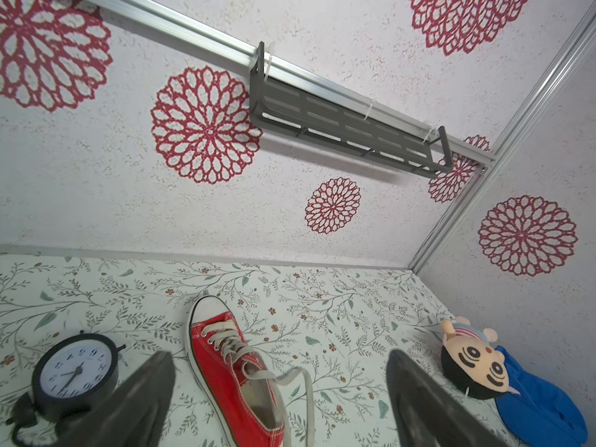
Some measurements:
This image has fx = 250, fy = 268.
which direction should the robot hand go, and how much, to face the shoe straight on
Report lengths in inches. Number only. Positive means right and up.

-3, -10

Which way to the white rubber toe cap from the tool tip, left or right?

left

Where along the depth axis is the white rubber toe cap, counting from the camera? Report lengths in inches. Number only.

19

